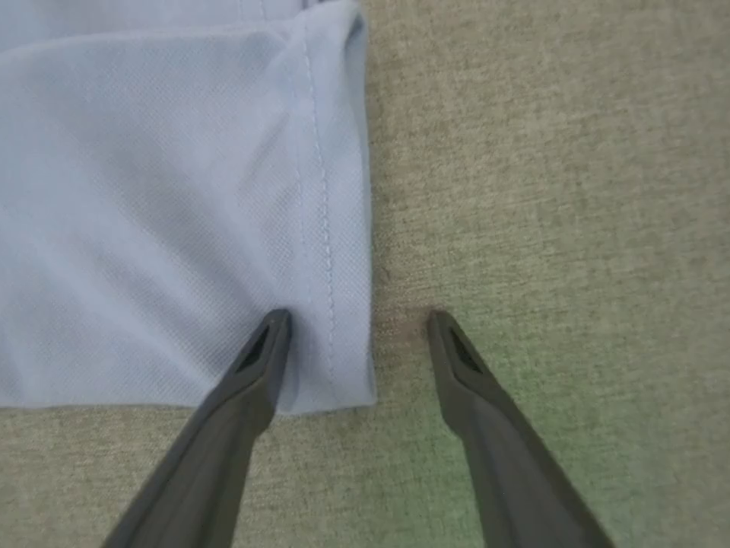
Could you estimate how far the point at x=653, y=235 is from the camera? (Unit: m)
~0.097 meters.
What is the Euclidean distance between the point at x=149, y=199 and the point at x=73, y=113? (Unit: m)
~0.033 meters.
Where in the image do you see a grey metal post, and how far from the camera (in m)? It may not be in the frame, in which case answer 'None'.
None
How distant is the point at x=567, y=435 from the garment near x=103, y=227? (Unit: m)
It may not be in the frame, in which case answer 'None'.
~0.137 meters.
